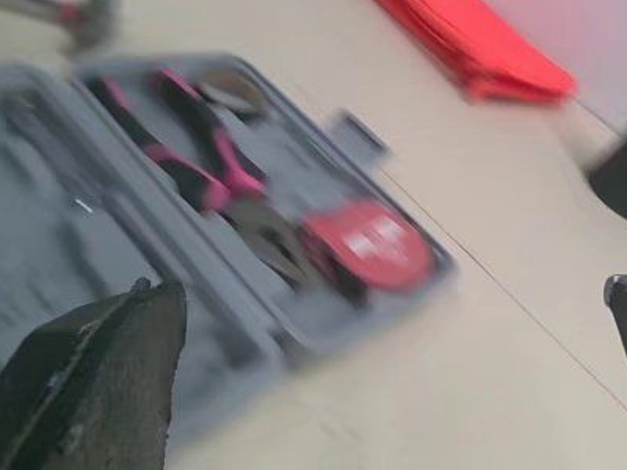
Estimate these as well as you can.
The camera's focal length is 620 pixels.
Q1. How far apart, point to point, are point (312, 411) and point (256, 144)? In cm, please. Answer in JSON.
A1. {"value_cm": 15.5}

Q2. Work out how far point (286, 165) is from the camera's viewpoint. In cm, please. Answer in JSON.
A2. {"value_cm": 33.2}

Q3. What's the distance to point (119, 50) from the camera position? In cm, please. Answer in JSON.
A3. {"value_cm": 36.8}

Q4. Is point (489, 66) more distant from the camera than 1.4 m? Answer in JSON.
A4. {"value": false}

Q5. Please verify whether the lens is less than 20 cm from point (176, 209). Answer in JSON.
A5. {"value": false}

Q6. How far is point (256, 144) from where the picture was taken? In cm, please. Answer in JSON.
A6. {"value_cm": 33.4}

